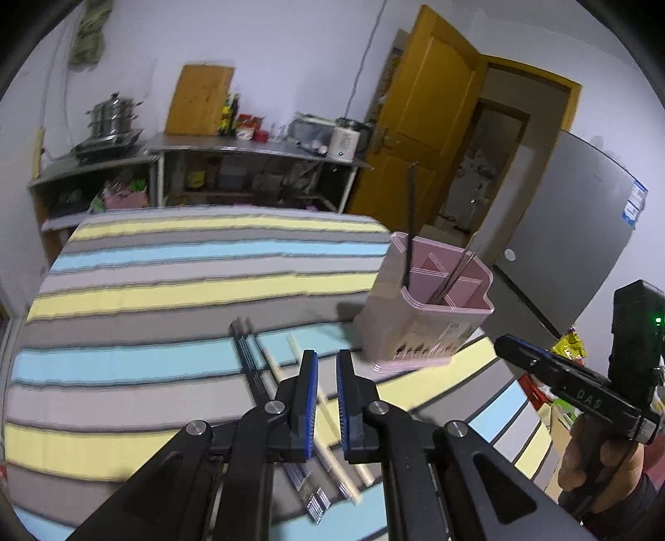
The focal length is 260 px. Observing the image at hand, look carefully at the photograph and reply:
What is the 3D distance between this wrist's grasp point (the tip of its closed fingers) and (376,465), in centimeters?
16.4

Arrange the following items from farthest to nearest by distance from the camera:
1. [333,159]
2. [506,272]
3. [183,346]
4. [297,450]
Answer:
1. [333,159]
2. [506,272]
3. [183,346]
4. [297,450]

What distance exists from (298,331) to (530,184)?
115.65 inches

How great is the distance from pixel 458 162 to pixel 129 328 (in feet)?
12.161

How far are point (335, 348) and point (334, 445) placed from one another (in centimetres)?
12.6

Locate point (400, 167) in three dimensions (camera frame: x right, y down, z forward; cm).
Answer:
(47.6, -82.5, 152.8)

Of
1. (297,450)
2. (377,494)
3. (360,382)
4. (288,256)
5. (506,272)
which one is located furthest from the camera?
(506,272)

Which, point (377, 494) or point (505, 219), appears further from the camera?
point (505, 219)

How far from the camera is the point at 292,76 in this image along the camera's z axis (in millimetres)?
1128

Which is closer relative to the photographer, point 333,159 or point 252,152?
point 252,152

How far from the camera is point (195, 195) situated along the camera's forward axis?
127.2 cm

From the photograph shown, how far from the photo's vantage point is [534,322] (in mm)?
847

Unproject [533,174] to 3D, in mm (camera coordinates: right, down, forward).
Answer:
(2161, -1219, 1834)

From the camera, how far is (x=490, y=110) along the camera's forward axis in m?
2.194

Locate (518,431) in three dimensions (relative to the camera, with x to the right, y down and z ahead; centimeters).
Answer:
(29.2, 21.6, 26.6)

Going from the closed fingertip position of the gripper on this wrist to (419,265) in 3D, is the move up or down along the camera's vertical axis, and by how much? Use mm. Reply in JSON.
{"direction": "up", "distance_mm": 69}

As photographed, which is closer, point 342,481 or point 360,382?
point 360,382

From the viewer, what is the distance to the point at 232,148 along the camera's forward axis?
0.954 metres

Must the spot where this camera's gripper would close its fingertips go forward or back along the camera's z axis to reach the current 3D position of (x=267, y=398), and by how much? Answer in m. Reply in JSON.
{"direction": "forward", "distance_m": 0.105}

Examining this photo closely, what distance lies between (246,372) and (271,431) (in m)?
0.200

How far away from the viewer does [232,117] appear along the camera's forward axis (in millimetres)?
1131

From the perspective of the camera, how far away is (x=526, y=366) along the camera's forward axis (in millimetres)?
146

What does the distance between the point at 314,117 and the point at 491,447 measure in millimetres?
1552

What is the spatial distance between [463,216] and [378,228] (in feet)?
12.050

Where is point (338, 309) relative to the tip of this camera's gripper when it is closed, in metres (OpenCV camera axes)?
(0.014, -0.008, 0.239)

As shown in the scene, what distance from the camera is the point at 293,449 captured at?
0.066m

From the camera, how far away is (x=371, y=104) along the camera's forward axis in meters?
1.459
